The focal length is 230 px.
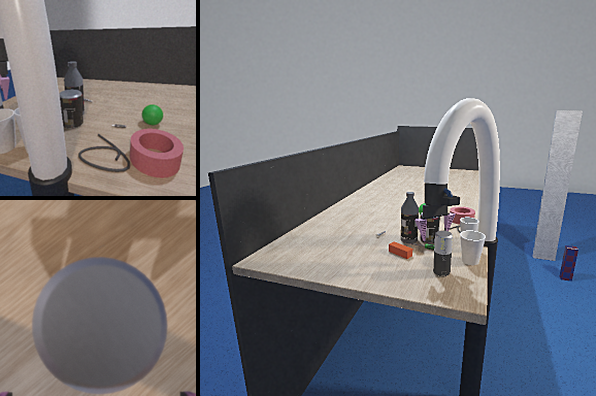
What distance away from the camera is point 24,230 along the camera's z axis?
0.717ft

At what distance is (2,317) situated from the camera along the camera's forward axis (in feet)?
0.689

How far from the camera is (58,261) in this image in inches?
8.70

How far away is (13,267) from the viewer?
0.704ft

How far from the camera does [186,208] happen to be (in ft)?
0.796

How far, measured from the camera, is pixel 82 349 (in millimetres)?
86

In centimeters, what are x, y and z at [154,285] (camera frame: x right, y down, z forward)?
(5.5, -1.2, 23.2)

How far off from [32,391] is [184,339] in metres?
0.151

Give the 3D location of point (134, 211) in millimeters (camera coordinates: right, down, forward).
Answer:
(35, -85, 235)

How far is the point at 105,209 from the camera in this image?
231 mm

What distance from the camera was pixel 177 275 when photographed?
0.236 metres

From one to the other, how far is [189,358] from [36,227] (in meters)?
0.192

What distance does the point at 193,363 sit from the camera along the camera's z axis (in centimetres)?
23.2

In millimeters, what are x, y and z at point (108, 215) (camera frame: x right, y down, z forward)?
(10, -81, 231)
